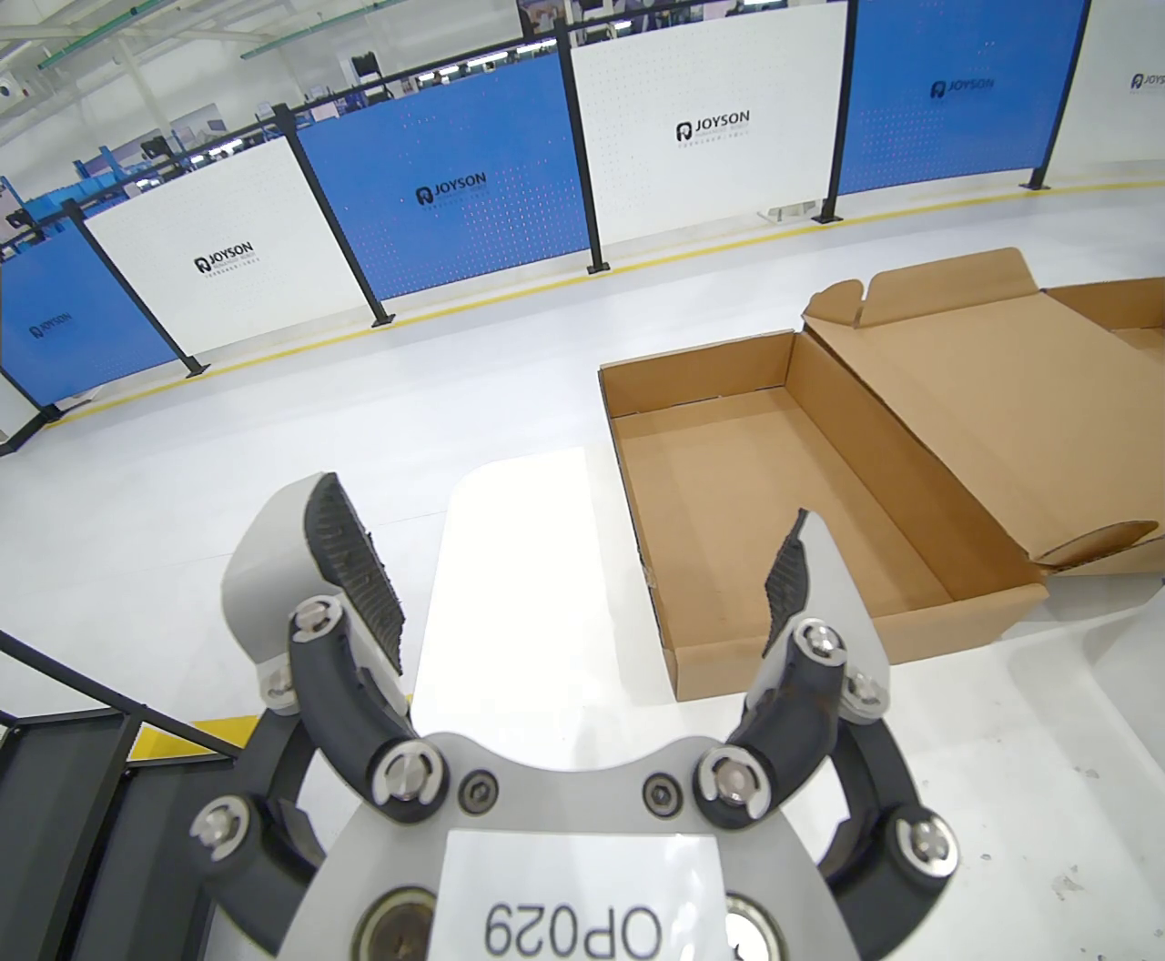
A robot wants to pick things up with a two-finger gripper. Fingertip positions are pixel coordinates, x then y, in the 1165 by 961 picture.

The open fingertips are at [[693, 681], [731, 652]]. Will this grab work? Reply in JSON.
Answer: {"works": false, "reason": "too_narrow"}

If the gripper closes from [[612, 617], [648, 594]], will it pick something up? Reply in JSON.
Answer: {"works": false, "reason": "finger_hits_object"}

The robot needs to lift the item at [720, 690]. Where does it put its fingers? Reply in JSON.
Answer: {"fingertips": [[635, 624], [676, 601]]}

